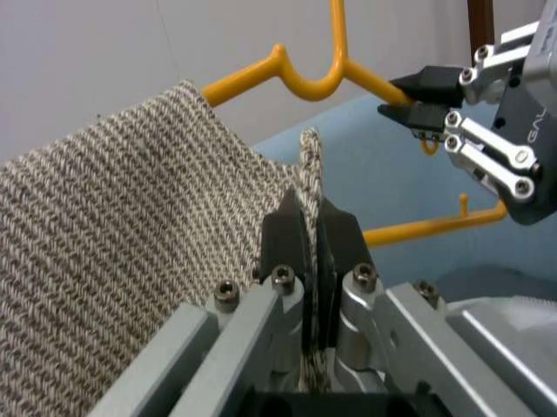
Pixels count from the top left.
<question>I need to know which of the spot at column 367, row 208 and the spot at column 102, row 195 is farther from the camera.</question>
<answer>The spot at column 367, row 208.</answer>
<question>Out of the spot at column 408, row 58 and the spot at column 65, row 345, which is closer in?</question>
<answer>The spot at column 65, row 345.</answer>
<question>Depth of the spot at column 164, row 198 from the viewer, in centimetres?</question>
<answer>Around 16.1 cm.</answer>
